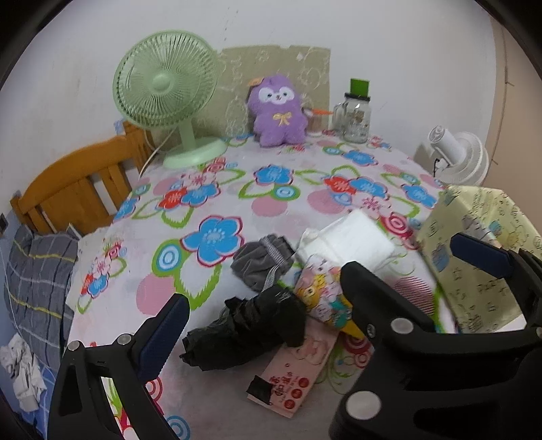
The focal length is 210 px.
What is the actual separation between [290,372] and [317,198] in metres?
0.25

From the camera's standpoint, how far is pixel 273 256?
0.644 feet

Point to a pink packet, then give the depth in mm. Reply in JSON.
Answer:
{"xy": [295, 375], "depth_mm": 137}

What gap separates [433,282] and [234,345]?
230 mm

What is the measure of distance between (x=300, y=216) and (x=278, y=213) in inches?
1.25

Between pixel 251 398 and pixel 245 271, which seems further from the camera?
pixel 245 271

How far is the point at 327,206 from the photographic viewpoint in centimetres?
30.0

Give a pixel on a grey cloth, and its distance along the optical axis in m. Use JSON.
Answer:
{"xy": [260, 260], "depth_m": 0.197}

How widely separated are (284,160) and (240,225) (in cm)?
21.6

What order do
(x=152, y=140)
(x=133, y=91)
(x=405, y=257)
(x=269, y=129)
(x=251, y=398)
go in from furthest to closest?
(x=152, y=140) > (x=269, y=129) > (x=133, y=91) > (x=405, y=257) > (x=251, y=398)

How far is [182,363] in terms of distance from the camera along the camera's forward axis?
0.15 m

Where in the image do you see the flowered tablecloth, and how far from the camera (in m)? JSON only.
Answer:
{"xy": [210, 189], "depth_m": 0.354}

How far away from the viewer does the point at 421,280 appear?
19.7 centimetres

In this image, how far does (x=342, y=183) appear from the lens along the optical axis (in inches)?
13.61

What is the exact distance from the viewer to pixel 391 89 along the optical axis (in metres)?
0.51

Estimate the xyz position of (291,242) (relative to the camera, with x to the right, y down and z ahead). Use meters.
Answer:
(0.022, 0.007, 0.253)

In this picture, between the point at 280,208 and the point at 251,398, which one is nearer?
the point at 251,398

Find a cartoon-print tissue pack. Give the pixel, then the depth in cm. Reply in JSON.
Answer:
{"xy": [322, 294], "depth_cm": 16.6}

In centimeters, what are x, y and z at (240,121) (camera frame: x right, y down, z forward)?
(-9.7, -34.3, 54.7)

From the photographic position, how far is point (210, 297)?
0.20 meters

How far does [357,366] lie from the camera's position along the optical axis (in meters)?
0.14
